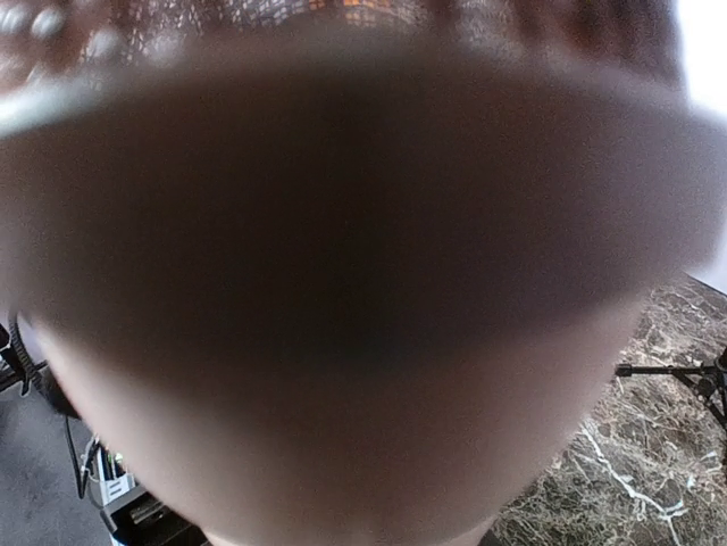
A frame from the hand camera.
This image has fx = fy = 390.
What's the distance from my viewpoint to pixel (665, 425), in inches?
It's roughly 11.8 inches from the lens.

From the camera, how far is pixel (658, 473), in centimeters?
About 26.3 centimeters.

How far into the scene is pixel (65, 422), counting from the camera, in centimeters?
The depth is 44.9 centimeters.

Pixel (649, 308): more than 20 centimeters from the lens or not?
yes

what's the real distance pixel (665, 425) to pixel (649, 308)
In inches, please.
Roughly 7.4 inches in a straight line.

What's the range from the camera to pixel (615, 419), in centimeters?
32.7 centimeters, roughly.

